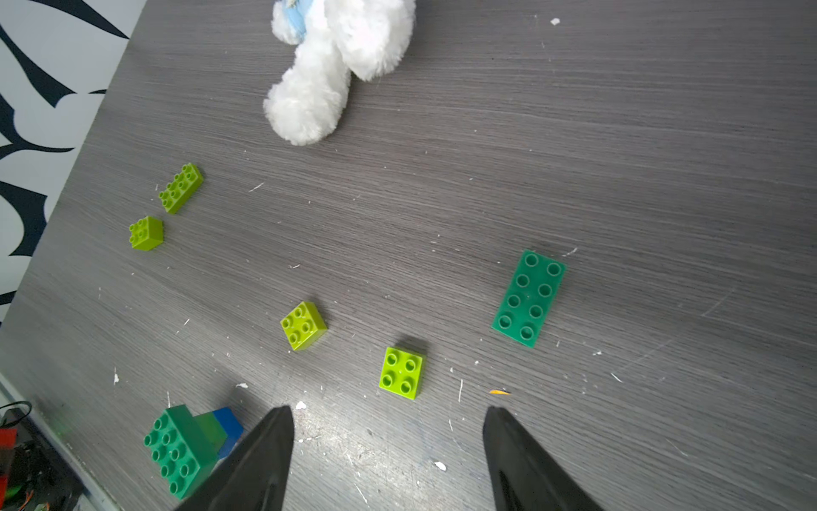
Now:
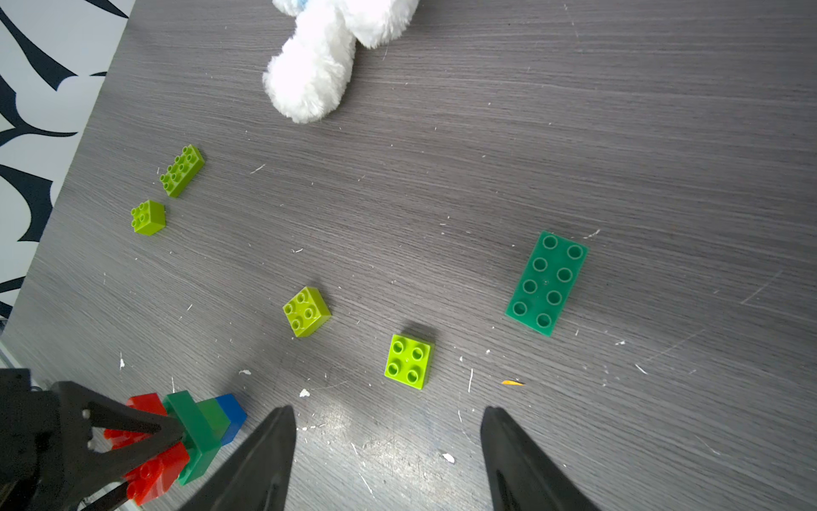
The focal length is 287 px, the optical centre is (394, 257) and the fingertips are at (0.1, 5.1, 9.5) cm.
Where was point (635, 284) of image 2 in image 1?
[609, 298]
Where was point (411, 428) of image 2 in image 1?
[405, 438]
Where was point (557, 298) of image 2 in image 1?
[538, 312]
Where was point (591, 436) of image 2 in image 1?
[572, 442]
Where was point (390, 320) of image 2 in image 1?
[384, 333]
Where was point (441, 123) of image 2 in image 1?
[431, 147]
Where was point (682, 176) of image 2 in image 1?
[649, 200]
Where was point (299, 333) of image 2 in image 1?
[296, 347]
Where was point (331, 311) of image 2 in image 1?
[327, 325]
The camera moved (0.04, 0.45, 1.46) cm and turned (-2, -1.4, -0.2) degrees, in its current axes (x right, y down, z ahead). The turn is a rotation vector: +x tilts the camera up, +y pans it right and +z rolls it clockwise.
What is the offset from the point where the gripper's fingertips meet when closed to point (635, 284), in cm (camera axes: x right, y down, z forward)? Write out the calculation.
In image 1: (609, 298)
Lens distortion: small
Without the rotation = (609, 298) rotated by (2, 1.4, 0.2) degrees = (619, 289)
Parallax in x = 619 - 635 = -16 px
Pixels from centre = 619 - 394 = 225 px
Depth = (focal length · move right - pixels from centre · move ahead) / parallax = (287 · 0.04 - 225 · 1.46) / (-16) = (11.48 - 328.5) / (-16) = -317.02 / (-16) = 19.8 cm
Right of the camera ≈ 16.7 cm
Down from the camera ≈ 1.7 cm
Offset = (right, down, depth) - fingertips = (16.7, 1.7, 19.8) - (0.1, 5.1, 9.5) = (16.6, -3.4, 10.3) cm
Between the fingers? no
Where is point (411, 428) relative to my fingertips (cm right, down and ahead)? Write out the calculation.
In image 1: (405, 438)
Lens distortion: small
Without the rotation = (405, 438) rotated by (2, 1.4, 0.2) degrees = (411, 425)
Parallax in y = 425 - 428 = -3 px, too small to triangulate
Depth by eye ≈ 23.5 cm
Right of the camera ≈ 1.4 cm
Down from the camera ≈ 13.1 cm
Offset = (right, down, depth) - fingertips = (1.4, 13.1, 23.5) - (0.1, 5.1, 9.5) = (1.3, 8.0, 14.0) cm
Between the fingers? no
